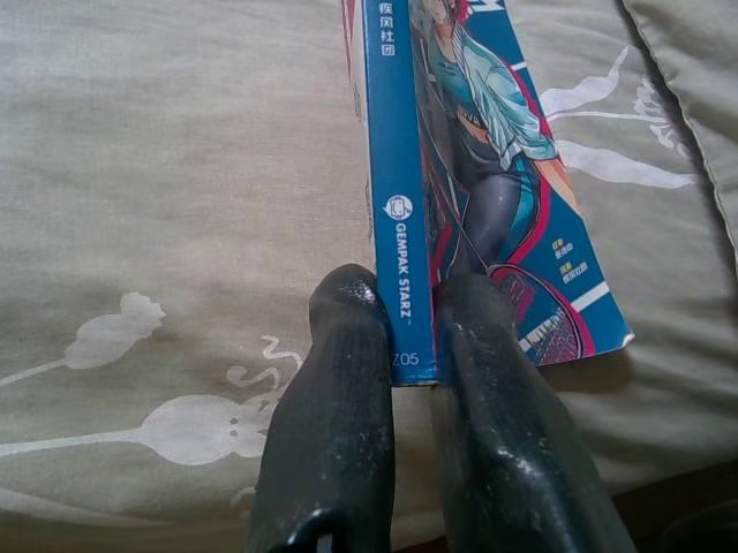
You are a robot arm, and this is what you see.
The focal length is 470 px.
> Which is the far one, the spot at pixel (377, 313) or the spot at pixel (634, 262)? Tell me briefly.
That's the spot at pixel (634, 262).
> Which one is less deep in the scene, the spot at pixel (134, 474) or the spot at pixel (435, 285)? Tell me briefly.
Pretty sure it's the spot at pixel (435, 285).
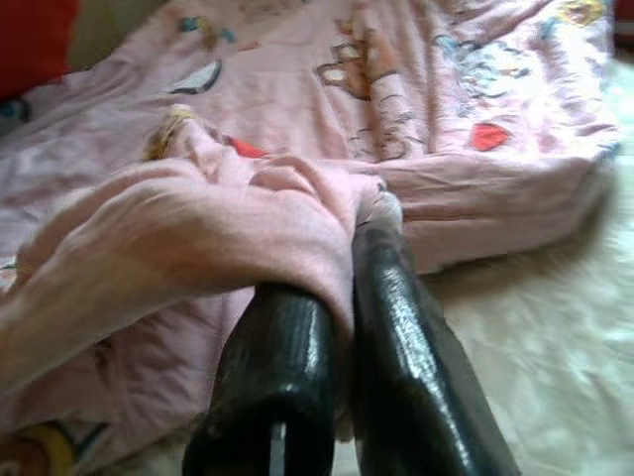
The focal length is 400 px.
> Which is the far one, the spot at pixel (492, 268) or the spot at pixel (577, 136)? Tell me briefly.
That's the spot at pixel (577, 136).
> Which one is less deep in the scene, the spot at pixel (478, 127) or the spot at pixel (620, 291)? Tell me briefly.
Pretty sure it's the spot at pixel (620, 291).
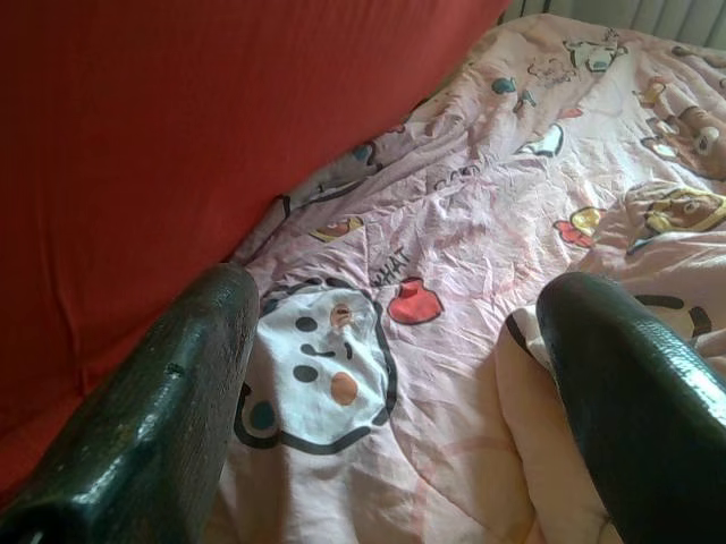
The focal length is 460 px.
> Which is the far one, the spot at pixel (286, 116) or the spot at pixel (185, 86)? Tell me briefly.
That's the spot at pixel (286, 116).
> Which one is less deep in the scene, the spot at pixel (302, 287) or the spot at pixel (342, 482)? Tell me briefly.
Pretty sure it's the spot at pixel (342, 482).
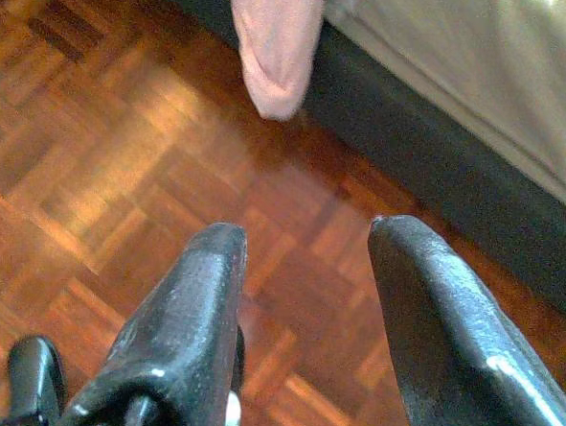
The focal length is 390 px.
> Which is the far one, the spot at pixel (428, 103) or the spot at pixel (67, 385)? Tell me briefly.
That's the spot at pixel (67, 385).
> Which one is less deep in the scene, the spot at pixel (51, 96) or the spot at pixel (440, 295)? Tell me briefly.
Pretty sure it's the spot at pixel (440, 295).
